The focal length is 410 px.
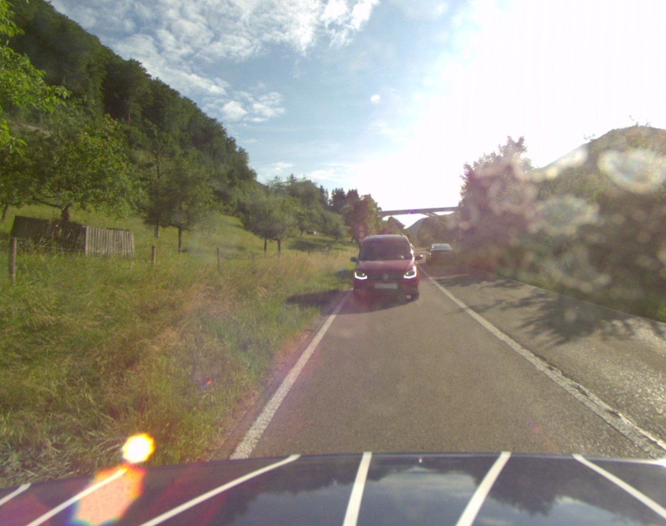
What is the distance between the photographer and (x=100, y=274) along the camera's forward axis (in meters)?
9.29

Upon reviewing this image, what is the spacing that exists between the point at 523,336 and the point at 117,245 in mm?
12476

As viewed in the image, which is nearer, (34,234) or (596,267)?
(596,267)

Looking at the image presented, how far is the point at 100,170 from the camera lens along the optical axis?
13421mm

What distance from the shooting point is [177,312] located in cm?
765

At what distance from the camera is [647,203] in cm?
1182

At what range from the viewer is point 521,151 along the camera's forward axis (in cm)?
2751

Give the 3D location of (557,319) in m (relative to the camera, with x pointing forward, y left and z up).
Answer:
(7.91, -4.56, -1.15)

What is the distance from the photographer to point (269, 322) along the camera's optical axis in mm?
8537

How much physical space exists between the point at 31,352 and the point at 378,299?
8239 mm

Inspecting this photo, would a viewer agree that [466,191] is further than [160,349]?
Yes

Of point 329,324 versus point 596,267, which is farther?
point 596,267

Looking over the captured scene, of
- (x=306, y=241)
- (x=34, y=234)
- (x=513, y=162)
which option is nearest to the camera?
(x=34, y=234)

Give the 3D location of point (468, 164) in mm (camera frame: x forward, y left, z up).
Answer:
(28329, -9805, 7045)

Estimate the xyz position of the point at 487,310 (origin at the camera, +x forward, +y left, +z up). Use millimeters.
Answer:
(9329, -3656, -1118)

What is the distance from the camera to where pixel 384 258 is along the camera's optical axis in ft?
43.5

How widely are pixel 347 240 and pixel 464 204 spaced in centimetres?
5088

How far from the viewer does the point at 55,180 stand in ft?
43.9

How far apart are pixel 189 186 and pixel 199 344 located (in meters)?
16.3

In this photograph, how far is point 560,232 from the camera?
65.7 ft

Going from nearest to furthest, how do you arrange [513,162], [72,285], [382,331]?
1. [382,331]
2. [72,285]
3. [513,162]

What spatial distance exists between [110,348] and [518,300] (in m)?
9.27

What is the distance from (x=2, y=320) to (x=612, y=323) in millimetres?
9641
